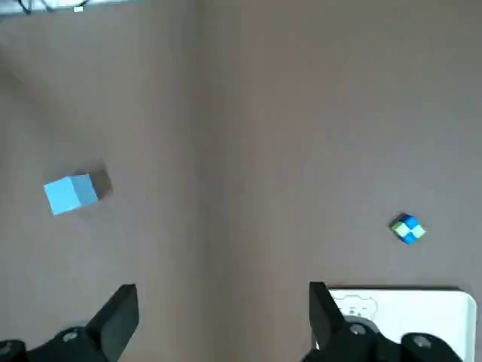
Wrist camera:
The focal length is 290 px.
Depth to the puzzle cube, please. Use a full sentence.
The camera's distance to the puzzle cube comes out to 54.6 cm.
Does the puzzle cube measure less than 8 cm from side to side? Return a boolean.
true
